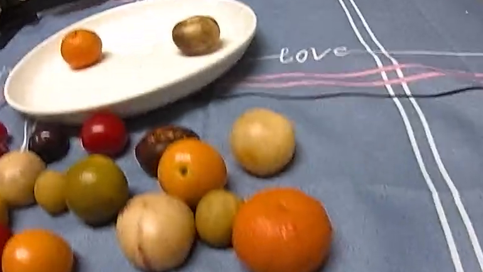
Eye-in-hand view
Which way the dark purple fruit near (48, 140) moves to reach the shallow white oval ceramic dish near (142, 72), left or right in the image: right.
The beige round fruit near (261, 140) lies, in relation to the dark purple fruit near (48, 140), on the right side of it in the image.
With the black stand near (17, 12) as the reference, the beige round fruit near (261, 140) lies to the right in the picture.
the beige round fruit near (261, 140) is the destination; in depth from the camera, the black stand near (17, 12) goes closer
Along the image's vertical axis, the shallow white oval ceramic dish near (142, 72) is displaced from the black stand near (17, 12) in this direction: down.
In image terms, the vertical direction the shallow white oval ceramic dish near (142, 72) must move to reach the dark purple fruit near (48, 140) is down.
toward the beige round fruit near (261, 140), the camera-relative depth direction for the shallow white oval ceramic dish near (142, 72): closer
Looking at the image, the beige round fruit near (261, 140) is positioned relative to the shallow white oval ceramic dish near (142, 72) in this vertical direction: down.
